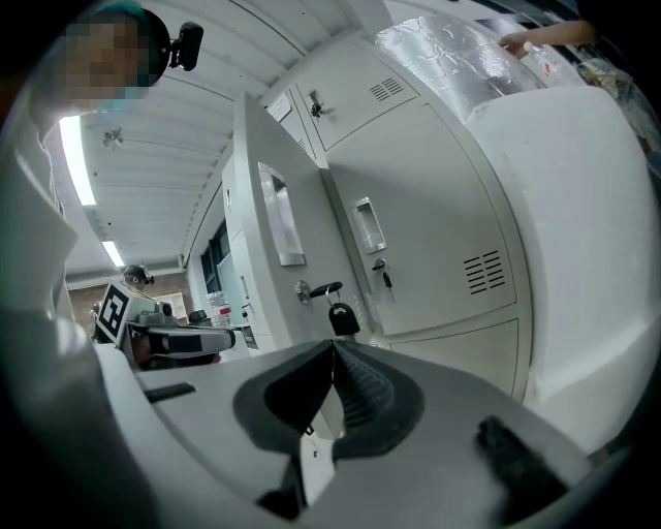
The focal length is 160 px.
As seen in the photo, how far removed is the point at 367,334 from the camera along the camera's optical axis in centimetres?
31.3

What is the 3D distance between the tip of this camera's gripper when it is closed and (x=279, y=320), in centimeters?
4.0

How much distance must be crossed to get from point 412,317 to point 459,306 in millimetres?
87

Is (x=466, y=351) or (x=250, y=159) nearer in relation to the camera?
(x=250, y=159)

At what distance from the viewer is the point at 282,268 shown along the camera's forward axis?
0.439 ft

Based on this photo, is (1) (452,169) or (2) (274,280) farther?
(1) (452,169)

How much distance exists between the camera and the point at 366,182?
29.5 cm

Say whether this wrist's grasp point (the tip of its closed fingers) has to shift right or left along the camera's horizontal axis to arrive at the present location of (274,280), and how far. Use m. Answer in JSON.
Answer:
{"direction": "left", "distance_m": 0.041}

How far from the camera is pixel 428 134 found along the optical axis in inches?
8.73

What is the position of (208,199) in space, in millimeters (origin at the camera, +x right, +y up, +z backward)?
(-1980, 1003, -2009)

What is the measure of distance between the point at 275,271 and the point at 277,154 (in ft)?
0.506

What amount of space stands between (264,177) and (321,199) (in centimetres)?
16.0

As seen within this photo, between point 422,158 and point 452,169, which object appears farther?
point 422,158

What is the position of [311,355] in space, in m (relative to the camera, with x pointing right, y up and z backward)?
(-0.012, -0.054, -0.082)

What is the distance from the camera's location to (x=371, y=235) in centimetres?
29.6

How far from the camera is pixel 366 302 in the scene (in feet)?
1.079

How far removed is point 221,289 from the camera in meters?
2.788

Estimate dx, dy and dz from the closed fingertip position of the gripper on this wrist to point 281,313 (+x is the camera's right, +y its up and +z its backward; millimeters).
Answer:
(-34, 11, -14)

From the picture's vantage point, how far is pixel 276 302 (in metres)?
0.122

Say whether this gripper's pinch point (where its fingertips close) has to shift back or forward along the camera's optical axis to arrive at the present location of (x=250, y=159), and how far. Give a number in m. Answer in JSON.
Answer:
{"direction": "forward", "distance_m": 0.025}

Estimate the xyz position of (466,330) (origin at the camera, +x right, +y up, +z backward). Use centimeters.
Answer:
(24.6, -12.4, -22.1)

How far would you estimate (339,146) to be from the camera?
12.80 inches

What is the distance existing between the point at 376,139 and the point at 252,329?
2.659 feet

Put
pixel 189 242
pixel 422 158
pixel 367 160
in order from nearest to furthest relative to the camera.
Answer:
pixel 422 158 → pixel 367 160 → pixel 189 242

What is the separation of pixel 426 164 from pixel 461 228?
0.433 feet

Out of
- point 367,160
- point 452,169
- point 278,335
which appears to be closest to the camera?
point 278,335

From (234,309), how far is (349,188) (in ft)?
9.914
